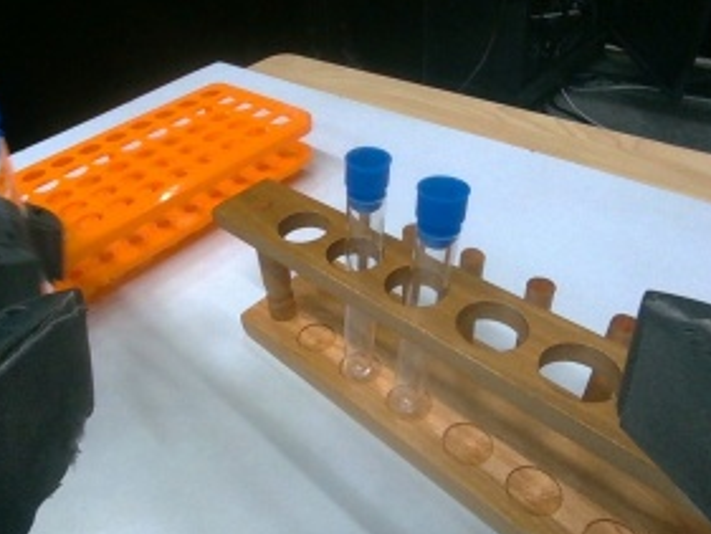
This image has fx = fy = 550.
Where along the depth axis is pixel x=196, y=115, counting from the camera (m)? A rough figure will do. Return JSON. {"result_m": 0.42}
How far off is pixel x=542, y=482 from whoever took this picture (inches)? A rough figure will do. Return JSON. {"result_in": 8}
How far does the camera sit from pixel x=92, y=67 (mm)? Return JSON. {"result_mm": 1088}
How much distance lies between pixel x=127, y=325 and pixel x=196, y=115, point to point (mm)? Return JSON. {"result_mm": 187}
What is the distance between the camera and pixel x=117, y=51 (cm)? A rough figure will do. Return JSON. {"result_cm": 113}
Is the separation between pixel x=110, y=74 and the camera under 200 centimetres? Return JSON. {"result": true}
